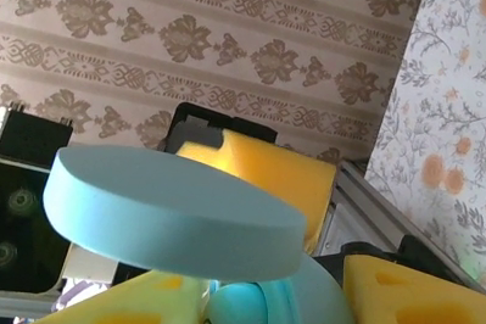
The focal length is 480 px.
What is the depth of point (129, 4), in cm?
64.1
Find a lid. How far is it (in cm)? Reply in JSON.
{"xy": [147, 208], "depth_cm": 5.7}
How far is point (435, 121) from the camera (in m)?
0.566
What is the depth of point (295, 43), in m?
0.707
